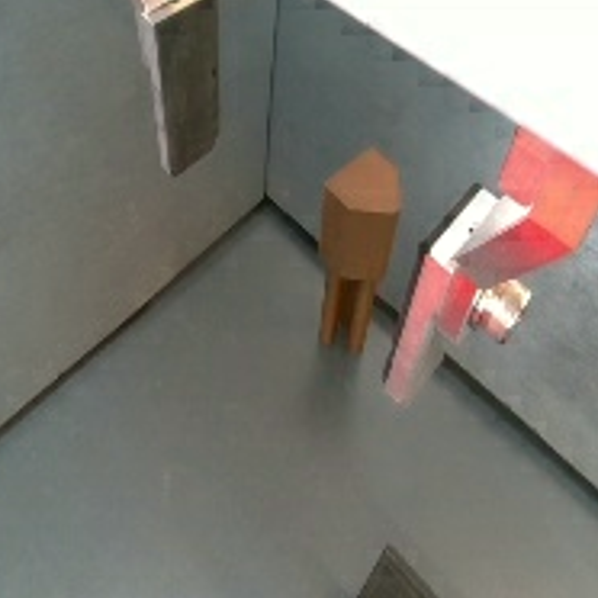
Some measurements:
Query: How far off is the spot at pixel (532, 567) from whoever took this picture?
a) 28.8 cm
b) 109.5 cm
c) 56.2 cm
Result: a
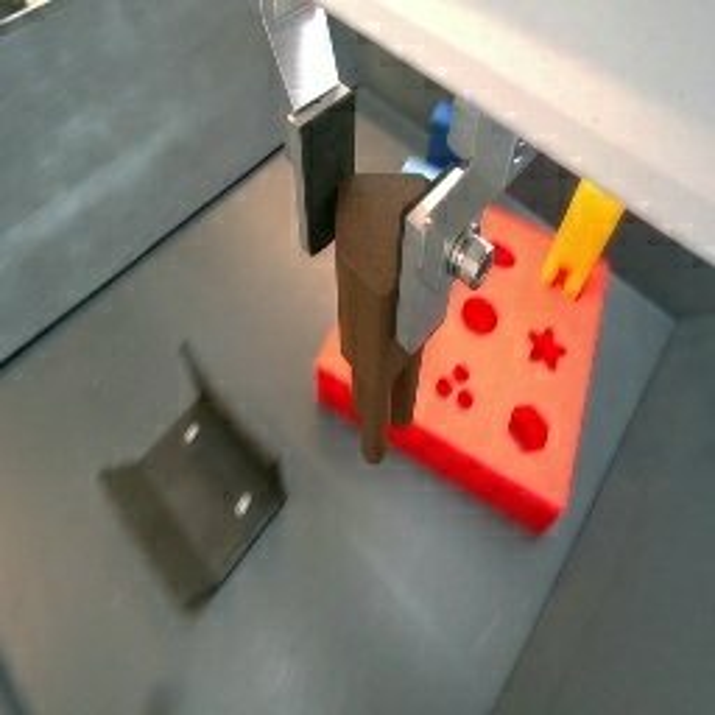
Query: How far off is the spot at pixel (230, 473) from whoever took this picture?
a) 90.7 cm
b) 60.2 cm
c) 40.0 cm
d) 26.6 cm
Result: c
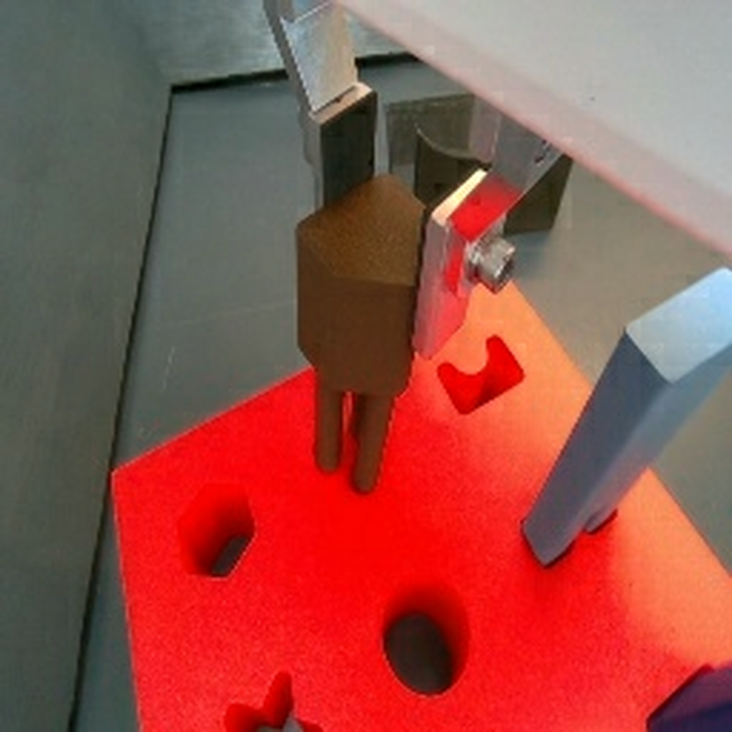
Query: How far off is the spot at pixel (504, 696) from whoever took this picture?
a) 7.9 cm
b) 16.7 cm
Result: b
